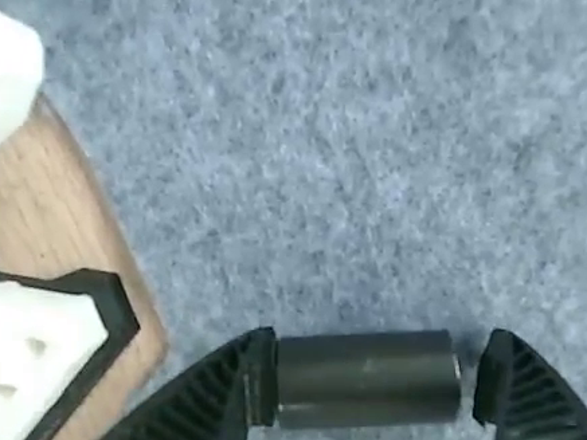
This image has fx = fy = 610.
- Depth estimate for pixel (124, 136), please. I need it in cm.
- Roughly 12.3 cm from the viewpoint.
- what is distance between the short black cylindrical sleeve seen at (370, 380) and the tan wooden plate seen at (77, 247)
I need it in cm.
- I'd say 6.6 cm.
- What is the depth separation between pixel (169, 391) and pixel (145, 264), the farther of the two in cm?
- Something like 2.4 cm.
